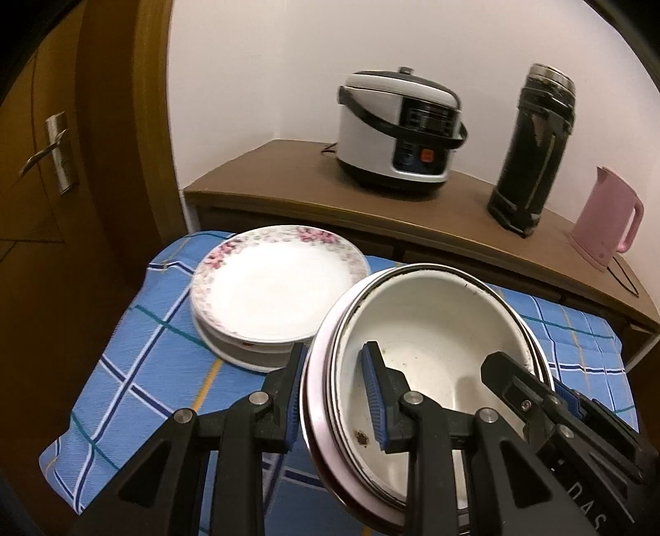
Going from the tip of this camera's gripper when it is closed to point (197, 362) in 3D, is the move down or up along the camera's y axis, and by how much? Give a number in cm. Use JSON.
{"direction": "down", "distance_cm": 3.8}

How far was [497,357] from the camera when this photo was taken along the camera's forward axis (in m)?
0.10

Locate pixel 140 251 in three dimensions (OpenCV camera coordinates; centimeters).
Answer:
(-36.2, -6.1, 37.8)

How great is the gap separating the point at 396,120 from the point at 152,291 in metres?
0.39

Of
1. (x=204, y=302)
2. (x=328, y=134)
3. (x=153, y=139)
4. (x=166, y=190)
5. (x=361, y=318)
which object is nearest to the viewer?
(x=361, y=318)

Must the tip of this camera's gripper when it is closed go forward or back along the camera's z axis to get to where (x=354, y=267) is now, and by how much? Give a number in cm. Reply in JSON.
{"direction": "forward", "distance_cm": 13.5}

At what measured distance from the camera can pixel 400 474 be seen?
9.2 centimetres

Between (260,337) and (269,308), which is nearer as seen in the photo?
(260,337)

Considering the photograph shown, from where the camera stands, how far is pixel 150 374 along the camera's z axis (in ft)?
0.60

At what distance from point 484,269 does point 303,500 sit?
37.4 cm

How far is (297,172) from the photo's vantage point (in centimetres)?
43.2

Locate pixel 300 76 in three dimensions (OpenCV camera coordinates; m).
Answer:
(-0.085, -0.555, 0.508)

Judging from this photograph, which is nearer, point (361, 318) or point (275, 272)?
point (361, 318)

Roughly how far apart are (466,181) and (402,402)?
639 mm

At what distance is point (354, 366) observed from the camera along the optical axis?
0.11 metres

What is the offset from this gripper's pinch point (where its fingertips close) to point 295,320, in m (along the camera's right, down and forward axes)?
(-0.036, 0.002, 0.120)

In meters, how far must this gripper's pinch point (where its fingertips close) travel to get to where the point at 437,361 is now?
0.06

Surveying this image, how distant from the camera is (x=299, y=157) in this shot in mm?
504

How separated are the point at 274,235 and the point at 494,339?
0.856ft

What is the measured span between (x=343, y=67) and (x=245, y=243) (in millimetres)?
559

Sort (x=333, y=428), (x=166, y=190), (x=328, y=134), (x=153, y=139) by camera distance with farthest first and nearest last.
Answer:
1. (x=328, y=134)
2. (x=166, y=190)
3. (x=153, y=139)
4. (x=333, y=428)

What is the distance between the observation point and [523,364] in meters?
0.10

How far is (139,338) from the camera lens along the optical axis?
0.680 feet

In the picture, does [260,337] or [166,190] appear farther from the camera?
[166,190]

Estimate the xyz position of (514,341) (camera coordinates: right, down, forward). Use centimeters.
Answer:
(9.5, 3.0, 10.6)

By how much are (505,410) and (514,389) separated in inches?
1.01

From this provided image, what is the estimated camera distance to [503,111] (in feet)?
1.47
